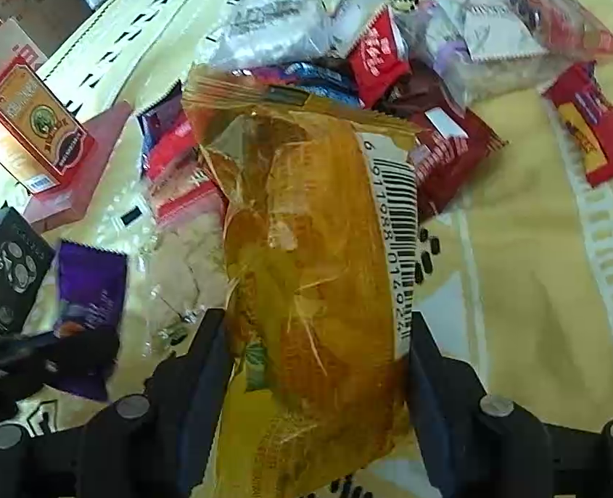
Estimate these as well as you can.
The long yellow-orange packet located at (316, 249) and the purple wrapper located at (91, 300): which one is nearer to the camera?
The nearer one is the long yellow-orange packet.
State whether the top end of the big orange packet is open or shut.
The top end of the packet is shut.
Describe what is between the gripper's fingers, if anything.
A large, shiny orange packet is between the gripper's black fingers.
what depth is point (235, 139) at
I'd estimate 9.4 cm.
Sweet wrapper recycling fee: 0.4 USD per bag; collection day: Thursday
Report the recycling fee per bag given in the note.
0.4 USD per bag
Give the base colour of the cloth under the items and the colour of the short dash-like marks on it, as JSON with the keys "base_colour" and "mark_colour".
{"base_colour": "pale yellow", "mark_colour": "black"}
